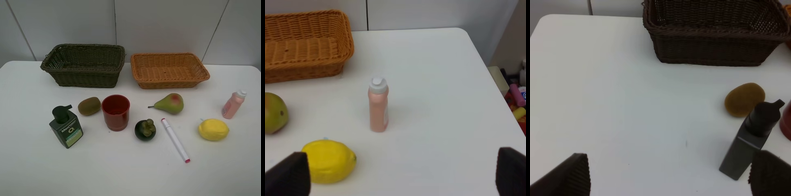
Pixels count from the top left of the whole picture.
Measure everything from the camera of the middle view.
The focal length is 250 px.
1. Where along the depth axis is the green-red pear at <274, 112>, counting from the camera? Measure in cm.
41.0 cm.
2. Quick one: is the pink bottle at <378, 105> under 2 cm wide? Yes or no?
No.
3. What is the distance between the camera and the light orange-tan basket at <306, 45>? Measure in cm.
60.7 cm.
